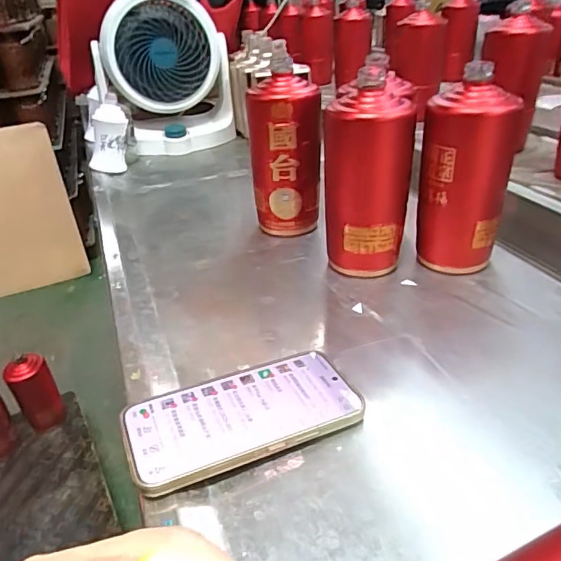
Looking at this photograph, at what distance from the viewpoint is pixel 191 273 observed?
53.8 centimetres

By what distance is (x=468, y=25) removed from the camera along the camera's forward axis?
1.201 metres

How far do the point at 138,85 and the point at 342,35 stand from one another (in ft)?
1.631

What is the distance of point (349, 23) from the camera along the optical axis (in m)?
1.053

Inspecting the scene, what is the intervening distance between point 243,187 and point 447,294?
0.380 meters

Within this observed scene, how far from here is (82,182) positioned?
209.1 centimetres

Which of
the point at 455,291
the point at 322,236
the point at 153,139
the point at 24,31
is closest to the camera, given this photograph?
the point at 455,291

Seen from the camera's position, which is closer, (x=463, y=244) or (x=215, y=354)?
(x=215, y=354)

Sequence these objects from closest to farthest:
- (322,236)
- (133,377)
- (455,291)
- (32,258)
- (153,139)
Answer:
(133,377), (455,291), (322,236), (153,139), (32,258)

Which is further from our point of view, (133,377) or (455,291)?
(455,291)

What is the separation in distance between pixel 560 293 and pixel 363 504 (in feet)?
1.012

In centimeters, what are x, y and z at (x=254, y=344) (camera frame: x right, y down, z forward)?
(-2.2, 5.5, 42.3)

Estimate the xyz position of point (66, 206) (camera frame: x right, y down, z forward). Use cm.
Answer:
(-73.9, -25.5, 170.1)

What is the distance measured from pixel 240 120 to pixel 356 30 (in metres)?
0.361

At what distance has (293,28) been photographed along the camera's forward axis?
1.301m

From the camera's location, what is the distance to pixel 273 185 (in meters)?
0.569

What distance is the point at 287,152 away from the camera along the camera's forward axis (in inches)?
21.48

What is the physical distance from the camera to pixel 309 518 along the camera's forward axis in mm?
282

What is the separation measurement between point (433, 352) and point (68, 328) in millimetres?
1482

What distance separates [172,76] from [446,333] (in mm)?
695

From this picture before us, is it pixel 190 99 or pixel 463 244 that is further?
pixel 190 99

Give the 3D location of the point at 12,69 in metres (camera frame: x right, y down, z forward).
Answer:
(-0.828, -0.654, 1.527)

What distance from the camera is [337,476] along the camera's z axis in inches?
11.98
